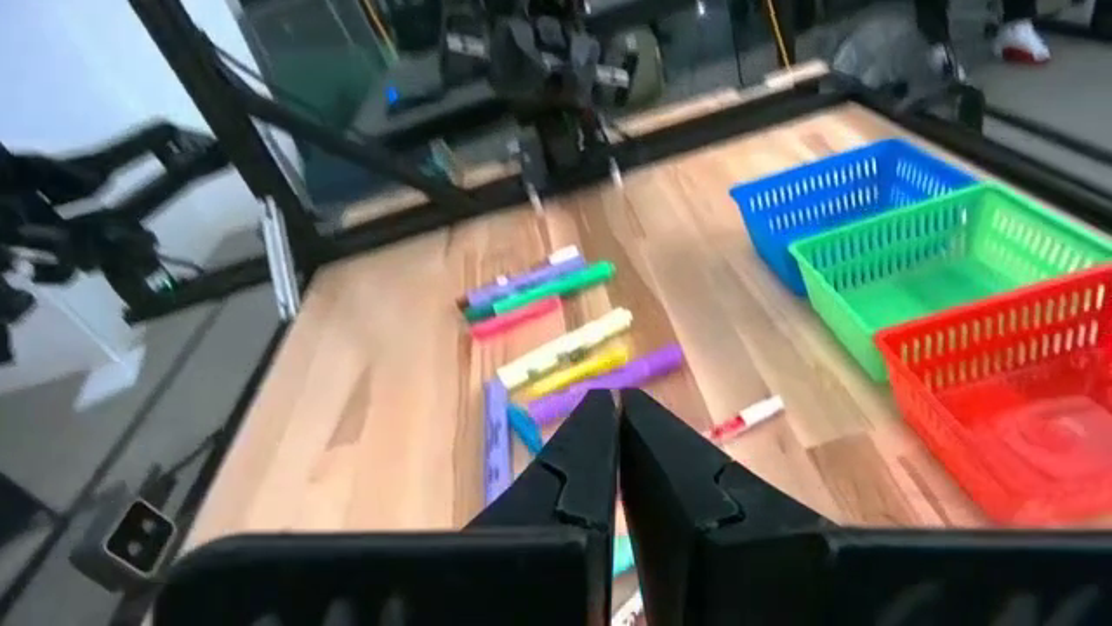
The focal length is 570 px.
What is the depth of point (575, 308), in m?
0.52
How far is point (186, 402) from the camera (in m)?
2.29
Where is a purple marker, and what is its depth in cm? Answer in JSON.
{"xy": [549, 407], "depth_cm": 41.0}
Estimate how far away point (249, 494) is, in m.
0.45
